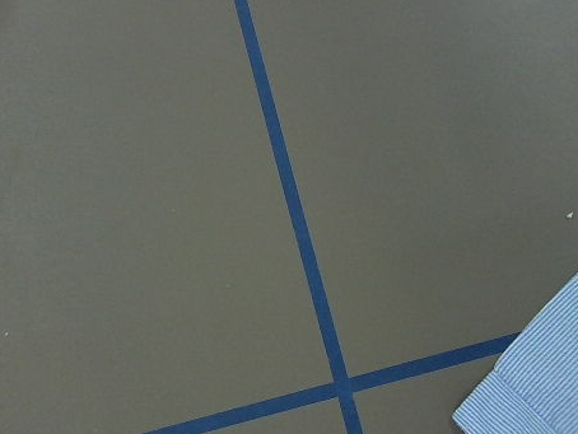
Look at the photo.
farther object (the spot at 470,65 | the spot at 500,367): the spot at 470,65
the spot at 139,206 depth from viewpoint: 436mm
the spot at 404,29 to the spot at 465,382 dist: 265mm
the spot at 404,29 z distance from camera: 456mm
